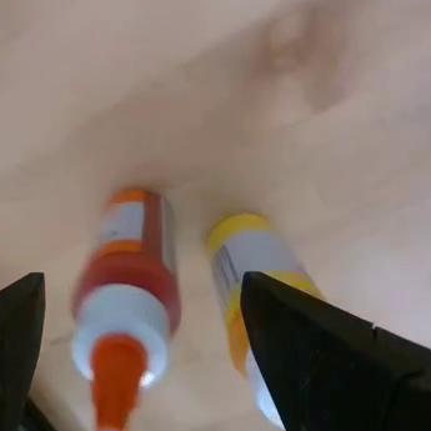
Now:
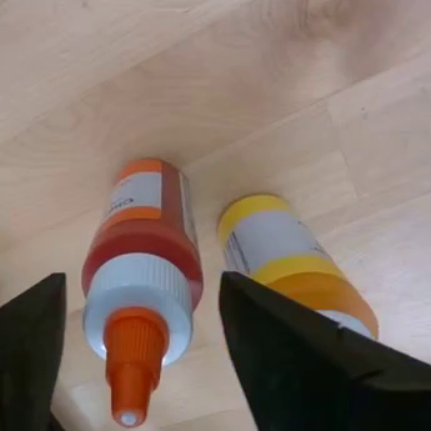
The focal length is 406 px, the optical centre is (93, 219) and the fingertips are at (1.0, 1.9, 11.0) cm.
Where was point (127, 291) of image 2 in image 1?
[111, 319]
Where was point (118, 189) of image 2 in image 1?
[105, 219]
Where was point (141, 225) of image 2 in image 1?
[124, 257]
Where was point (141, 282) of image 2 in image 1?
[123, 311]
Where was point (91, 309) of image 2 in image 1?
[80, 334]
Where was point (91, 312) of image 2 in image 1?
[80, 337]
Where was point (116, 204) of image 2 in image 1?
[102, 236]
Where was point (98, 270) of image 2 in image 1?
[85, 298]
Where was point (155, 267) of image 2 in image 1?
[135, 298]
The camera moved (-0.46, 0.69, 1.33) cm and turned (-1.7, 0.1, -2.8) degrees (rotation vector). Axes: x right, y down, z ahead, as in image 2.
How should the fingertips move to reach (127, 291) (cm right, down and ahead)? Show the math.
In image 1: (111, 319)
Lens distortion: small
Without the rotation = (111, 319) rotated by (1.7, -0.1, 2.8) degrees = (106, 307)
Parallax in x = 106 - 127 = -21 px
Pixels from centre = 106 - 93 = 13 px
Depth = (focal length * move right - pixels from centre * move ahead) / parallax = (406 * (-0.46) - 13 * 1.33) / (-21) = (-186.76 - 17.29) / (-21) = -204.05 / (-21) = 9.7 cm
Right of the camera = (x - centre x) * depth / focal length = (127 - 93) * 9.7 / 406 = 0.8 cm
Down from the camera = (y - centre y) * depth / focal length = (291 - 219) * 9.7 / 406 = 1.7 cm
Offset = (right, down, depth) - fingertips = (0.8, 1.7, 9.7) - (1.0, 1.9, 11.0) = (-0.2, -0.2, -1.3) cm
Is that point where the fingertips would close? yes
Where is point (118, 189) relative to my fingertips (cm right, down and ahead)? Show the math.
In image 1: (105, 219)
Lens distortion: small
Without the rotation = (105, 219) rotated by (1.7, -0.1, 2.8) degrees = (105, 208)
Parallax in y = 208 - 189 = 19 px
Pixels from centre = 208 - 219 = -11 px
Depth = (focal length * move down - pixels from centre * move ahead) / parallax = (406 * 0.69 - (-11) * 1.33) / 19 = (280.14 - (-14.63)) / 19 = 294.77 / 19 = 15.5 cm
Right of the camera = (x - centre x) * depth / focal length = (118 - 93) * 15.5 / 406 = 1.0 cm
Down from the camera = (y - centre y) * depth / focal length = (189 - 219) * 15.5 / 406 = -1.1 cm
Offset = (right, down, depth) - fingertips = (1.0, -1.1, 15.5) - (1.0, 1.9, 11.0) = (0.0, -3.0, 4.5) cm
Is that point where the fingertips would close? no
